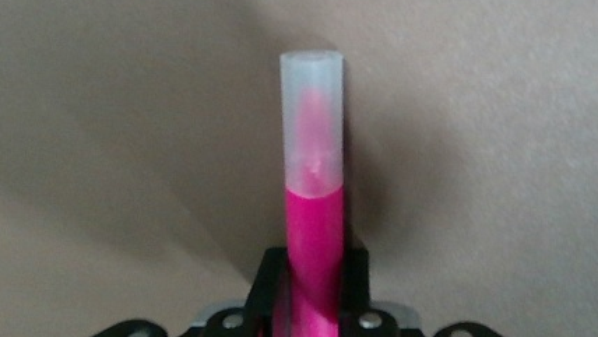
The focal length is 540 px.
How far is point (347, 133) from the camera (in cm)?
14.6
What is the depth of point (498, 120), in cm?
14.2
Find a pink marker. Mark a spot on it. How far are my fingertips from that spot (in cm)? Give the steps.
Where the fingertips would meet: at (316, 304), depth ≈ 16.4 cm
Pink marker: at (310, 73), depth ≈ 13.1 cm
Ahead = object depth - fingertip depth = 13.1 - 16.4 = -3.3 cm
Right of the fingertips ≈ 0.1 cm
Down from the fingertips ≈ -6.9 cm
Straight-line distance = √(ahead² + right² + down²) = √((-3.3)² + 0.1² + (-6.9)²) = 7.6 cm
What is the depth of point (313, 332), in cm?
14.7
